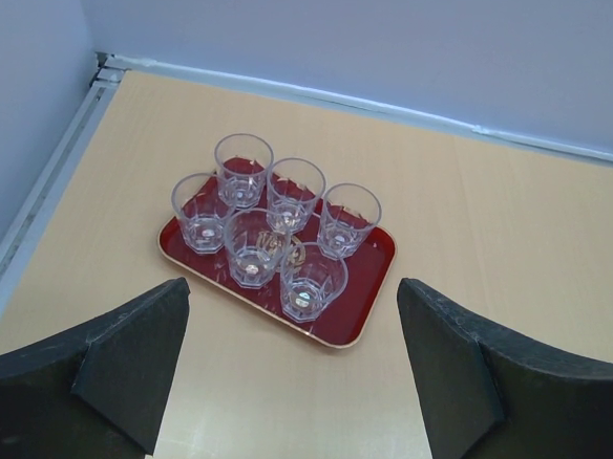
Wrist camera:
<question>How do the spot at pixel <202, 88> and the tray located at <378, 259> compare, which is closer to the camera?</question>
<answer>tray located at <378, 259></answer>
<question>Report the depth value at the spot at pixel <14, 246>. [mm] Leave out the unit.</question>
<answer>437</answer>
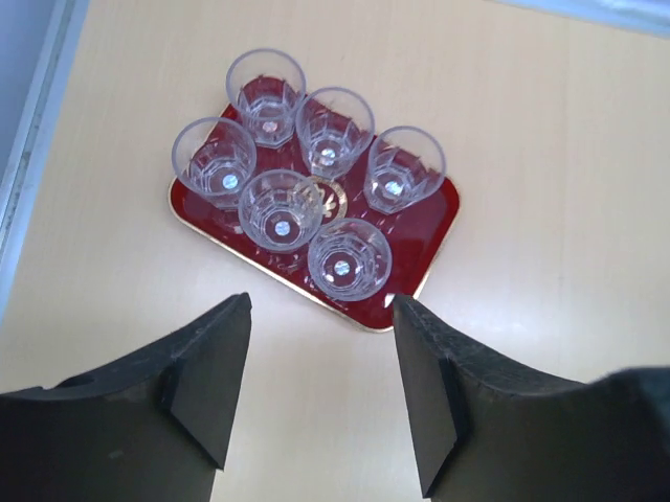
<question>How do the tray located at <429, 223> and the spot at pixel <428, 374> compare, which is closer to the camera?</question>
<answer>spot at pixel <428, 374></answer>
<question>Report the depth value at the spot at pixel <90, 320>. [mm] Leave out the unit.</question>
<answer>350</answer>
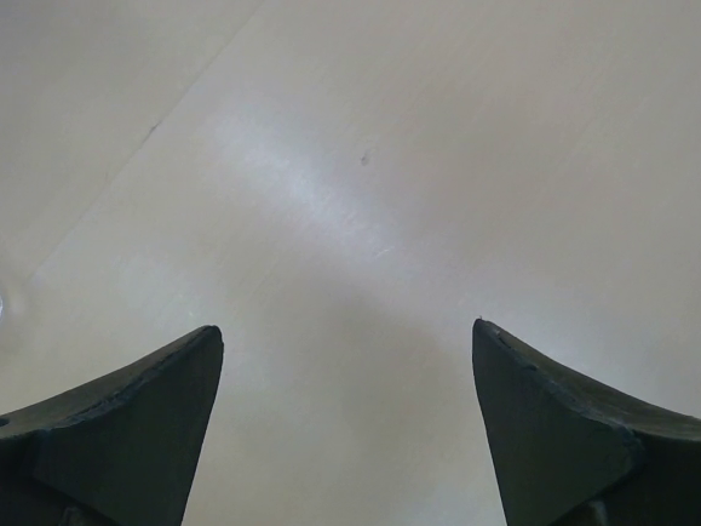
<question>Report the depth value at the table located at <348, 330>. [mm] Leave out the unit.</question>
<answer>304</answer>
